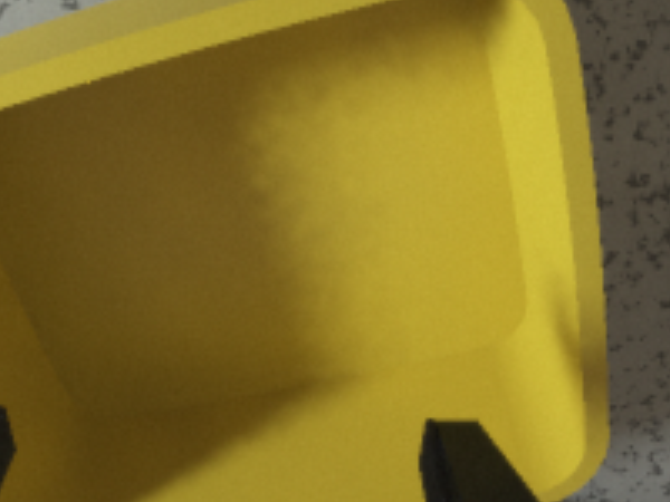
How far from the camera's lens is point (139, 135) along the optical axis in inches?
6.66

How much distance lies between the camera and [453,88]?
166 millimetres

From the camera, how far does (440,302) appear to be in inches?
7.59

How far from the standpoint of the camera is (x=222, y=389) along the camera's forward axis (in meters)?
0.205

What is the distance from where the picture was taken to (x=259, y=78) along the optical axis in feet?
0.536

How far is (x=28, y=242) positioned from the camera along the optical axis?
0.182 meters

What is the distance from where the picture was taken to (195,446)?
0.192 metres

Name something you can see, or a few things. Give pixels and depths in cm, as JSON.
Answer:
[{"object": "bin", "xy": [239, 249], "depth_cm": 18.4}]

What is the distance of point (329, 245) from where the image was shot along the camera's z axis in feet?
0.604

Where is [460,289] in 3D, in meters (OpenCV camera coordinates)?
(0.032, 0.010, 0.191)
